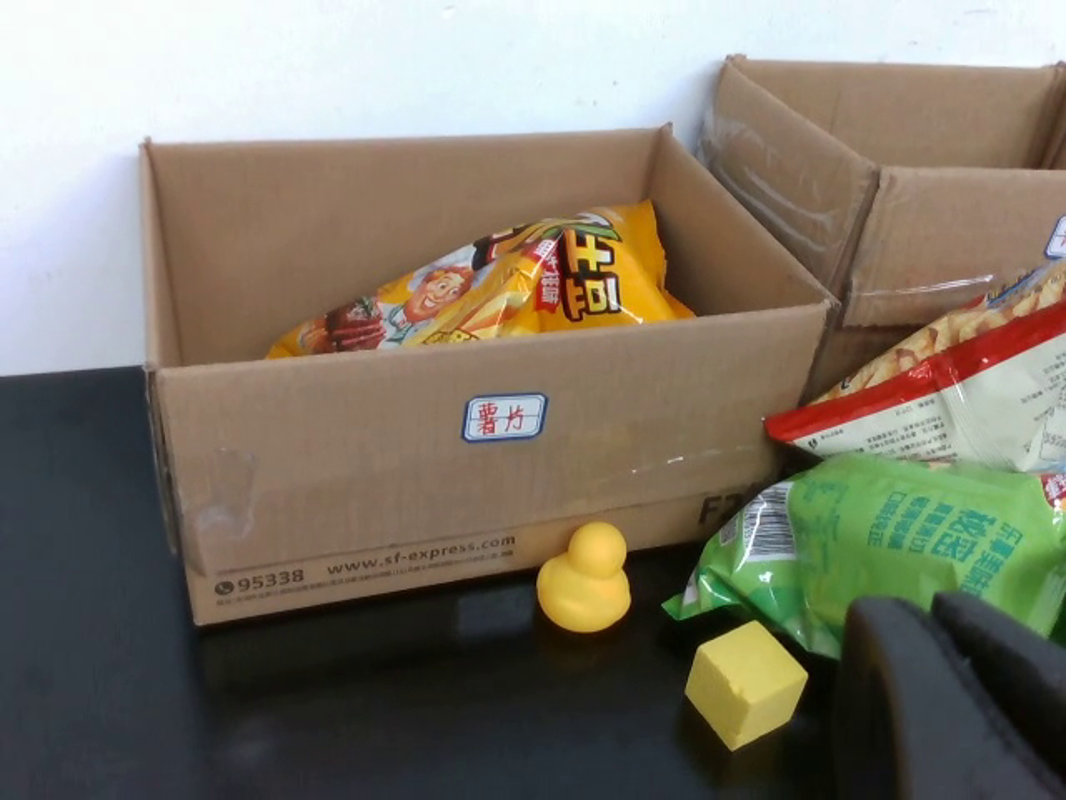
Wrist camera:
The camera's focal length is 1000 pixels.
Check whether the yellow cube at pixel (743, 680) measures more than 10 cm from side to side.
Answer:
no
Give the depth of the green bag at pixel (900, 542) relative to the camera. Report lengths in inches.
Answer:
Its depth is about 17 in.
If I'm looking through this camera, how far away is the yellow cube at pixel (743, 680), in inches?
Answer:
Roughly 18 in.
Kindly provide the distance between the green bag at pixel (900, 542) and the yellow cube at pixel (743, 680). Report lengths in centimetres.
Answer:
About 9 cm apart.
